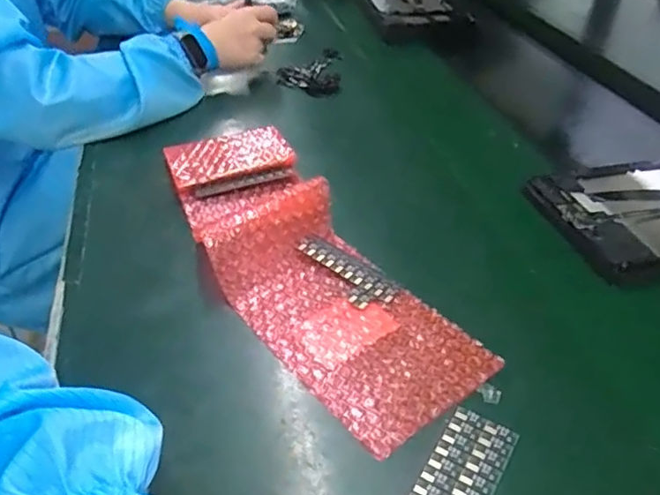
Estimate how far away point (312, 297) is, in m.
0.45
